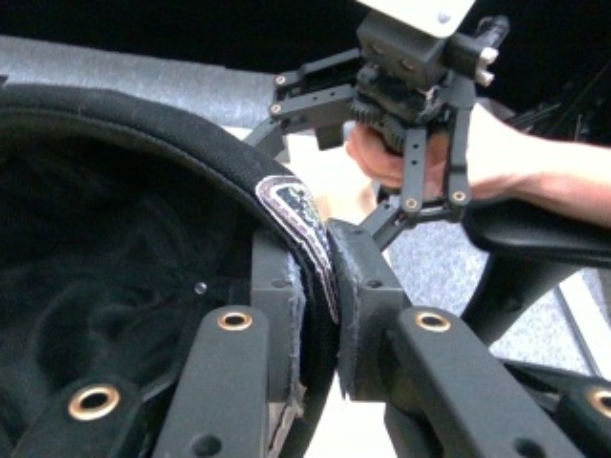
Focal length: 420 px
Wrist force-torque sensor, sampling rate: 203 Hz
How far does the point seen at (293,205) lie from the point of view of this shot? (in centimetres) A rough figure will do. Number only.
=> 9
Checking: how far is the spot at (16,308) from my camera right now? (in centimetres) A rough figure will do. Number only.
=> 17
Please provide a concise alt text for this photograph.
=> A gripper's jaws pinch the edge of a dark fabric item while a person's hand holds a similar gripper in the background.
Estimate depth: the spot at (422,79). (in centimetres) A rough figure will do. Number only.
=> 21
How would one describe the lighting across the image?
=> The lighting is uneven, with very bright, washed-out areas near the centre and deep shadow along the top.
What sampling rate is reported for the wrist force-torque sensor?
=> 203 Hz
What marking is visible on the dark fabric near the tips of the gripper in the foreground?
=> There is a patch or emblem with a pale, light-coloured outline on the fabric.
